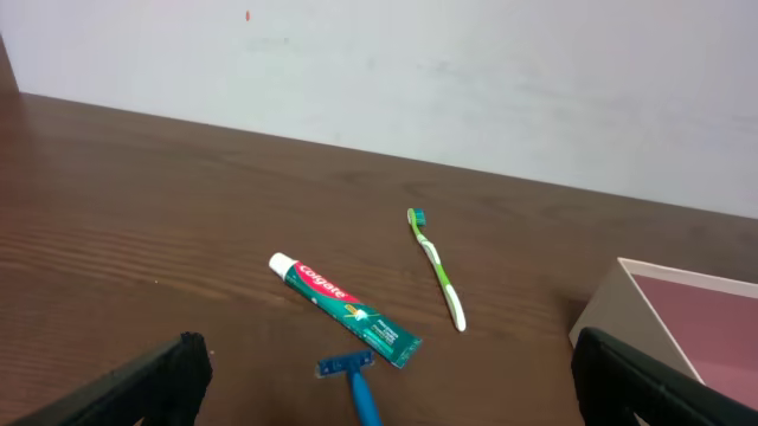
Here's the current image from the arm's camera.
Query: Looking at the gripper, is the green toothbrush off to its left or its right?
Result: Right.
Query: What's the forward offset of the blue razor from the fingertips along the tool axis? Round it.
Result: 13 cm.
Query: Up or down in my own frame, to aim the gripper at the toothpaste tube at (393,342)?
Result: Down.
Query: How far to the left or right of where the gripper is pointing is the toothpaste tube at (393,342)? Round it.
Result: Right: 1 cm.
